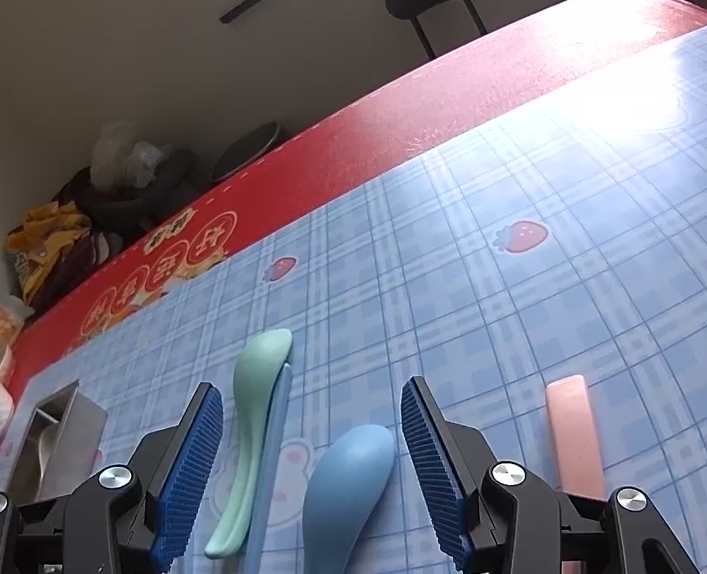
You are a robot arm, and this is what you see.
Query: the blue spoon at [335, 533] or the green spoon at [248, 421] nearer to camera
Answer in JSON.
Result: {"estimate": "blue spoon"}
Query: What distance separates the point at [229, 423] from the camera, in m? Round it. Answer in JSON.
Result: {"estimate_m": 0.24}
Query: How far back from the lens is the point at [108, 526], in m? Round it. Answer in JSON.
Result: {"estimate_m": 0.06}
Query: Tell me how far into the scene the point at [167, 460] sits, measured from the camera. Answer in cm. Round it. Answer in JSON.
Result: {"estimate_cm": 8}
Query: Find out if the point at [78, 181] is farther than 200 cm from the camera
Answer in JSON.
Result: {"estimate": false}
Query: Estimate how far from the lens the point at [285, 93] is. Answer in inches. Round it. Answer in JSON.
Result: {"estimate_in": 44}
